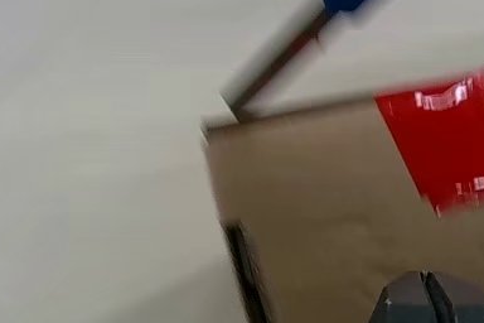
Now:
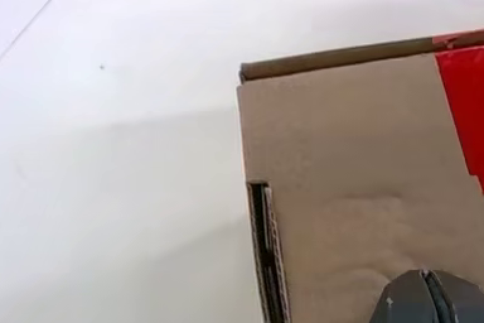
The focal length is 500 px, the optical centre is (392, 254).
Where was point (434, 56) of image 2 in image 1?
[380, 107]
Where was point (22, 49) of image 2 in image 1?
out of view
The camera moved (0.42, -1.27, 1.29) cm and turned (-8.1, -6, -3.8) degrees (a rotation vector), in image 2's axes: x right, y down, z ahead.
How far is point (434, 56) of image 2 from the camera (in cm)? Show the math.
Match in image 1: (380, 107)
Lens distortion: small
With the camera's turn undone = (380, 107) rotated by (8.1, 6, 3.8) degrees = (446, 27)
Shift in y = 27 − 56 = -29 px
Pixels from centre = 27 − 254 = -227 px
Depth = (focal length × move down − pixels from centre × move ahead) ÷ shift = (500 × (-1.27) − (-227) × 1.29) ÷ (-29) = (-635 − (-292.83)) ÷ (-29) = -342.17 ÷ (-29) = 11.8 cm
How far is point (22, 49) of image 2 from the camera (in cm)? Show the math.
Match in image 1: out of view, so can't triangulate
Depth by eye ≈ 20.0 cm
